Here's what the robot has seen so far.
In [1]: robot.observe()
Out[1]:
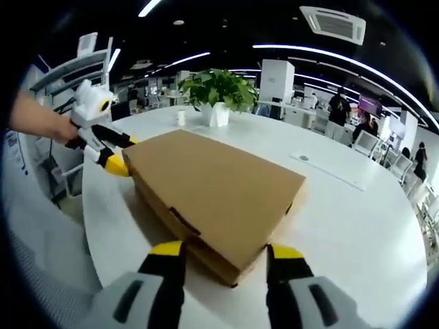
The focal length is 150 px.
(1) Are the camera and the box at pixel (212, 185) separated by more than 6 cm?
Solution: yep
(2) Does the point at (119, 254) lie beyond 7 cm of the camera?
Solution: yep
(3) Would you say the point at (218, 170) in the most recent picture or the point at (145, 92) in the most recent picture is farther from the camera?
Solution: the point at (145, 92) in the most recent picture
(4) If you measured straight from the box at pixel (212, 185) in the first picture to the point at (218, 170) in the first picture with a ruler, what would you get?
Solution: roughly 2.8 cm
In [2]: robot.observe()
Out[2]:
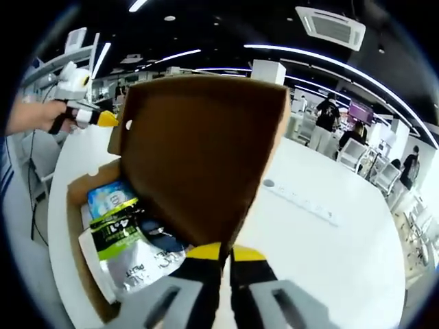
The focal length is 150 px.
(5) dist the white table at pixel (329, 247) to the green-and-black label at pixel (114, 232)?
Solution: roughly 41.1 cm
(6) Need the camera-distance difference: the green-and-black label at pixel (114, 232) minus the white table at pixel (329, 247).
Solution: roughly -8.6 cm
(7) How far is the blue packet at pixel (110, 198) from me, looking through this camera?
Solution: roughly 22.7 cm
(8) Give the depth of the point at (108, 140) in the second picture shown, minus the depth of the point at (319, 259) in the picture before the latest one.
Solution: 38.2 cm
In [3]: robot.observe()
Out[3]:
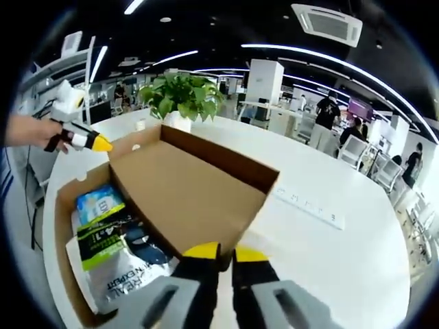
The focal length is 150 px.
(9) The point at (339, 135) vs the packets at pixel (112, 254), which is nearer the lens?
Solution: the packets at pixel (112, 254)
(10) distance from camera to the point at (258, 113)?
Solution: roughly 408.1 cm
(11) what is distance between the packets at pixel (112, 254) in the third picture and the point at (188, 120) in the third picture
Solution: roughly 58.5 cm
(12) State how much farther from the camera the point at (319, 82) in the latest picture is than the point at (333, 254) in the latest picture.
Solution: roughly 396.4 cm
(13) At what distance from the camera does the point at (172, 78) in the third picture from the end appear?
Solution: roughly 531.4 cm
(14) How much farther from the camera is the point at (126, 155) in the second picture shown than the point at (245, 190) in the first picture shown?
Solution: 10.0 cm
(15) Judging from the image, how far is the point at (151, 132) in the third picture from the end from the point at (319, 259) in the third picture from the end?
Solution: roughly 75.9 cm
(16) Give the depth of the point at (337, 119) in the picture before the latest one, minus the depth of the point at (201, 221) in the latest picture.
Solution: 171.9 cm
